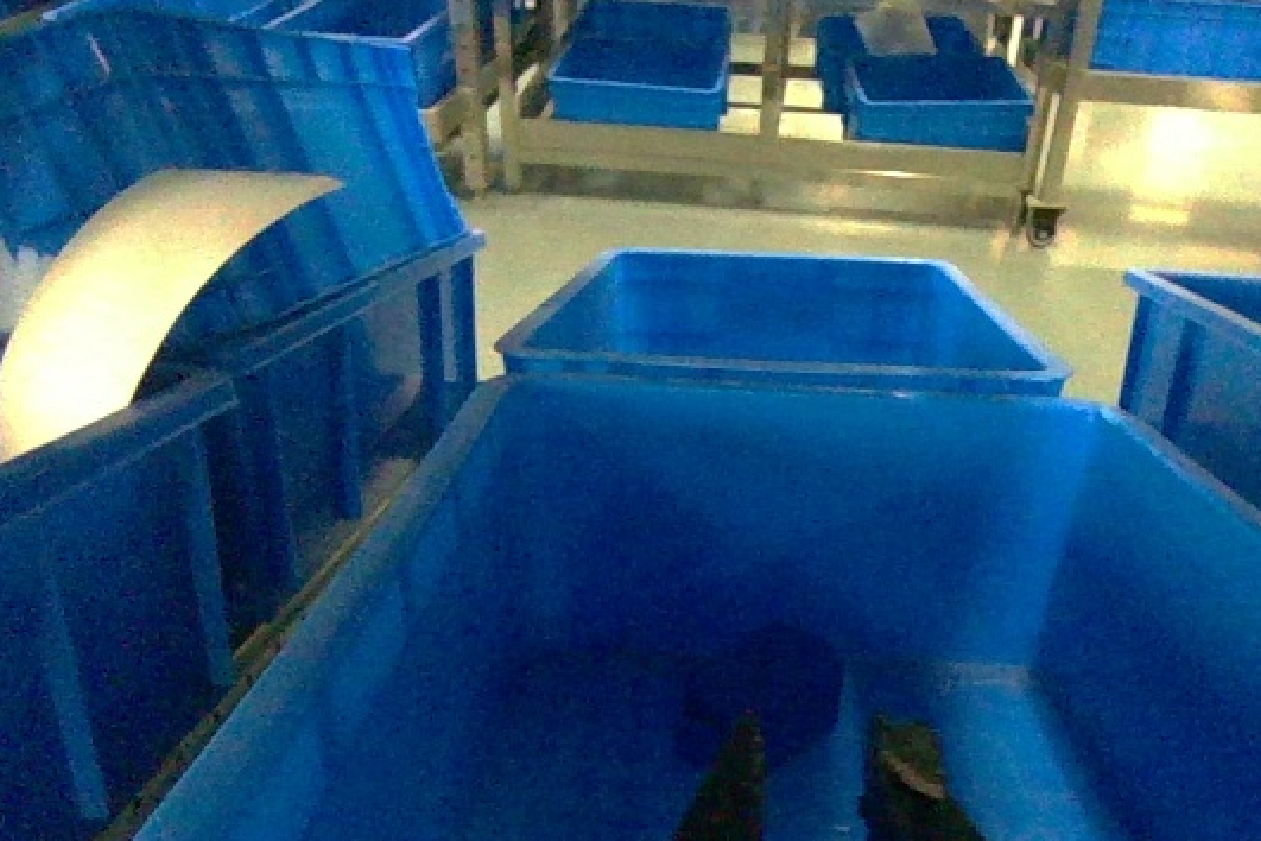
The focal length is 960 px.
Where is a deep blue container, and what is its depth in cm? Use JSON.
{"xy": [637, 317], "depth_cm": 88.7}
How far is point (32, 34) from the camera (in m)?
0.44
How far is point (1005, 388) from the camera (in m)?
0.50
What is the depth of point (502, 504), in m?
0.44
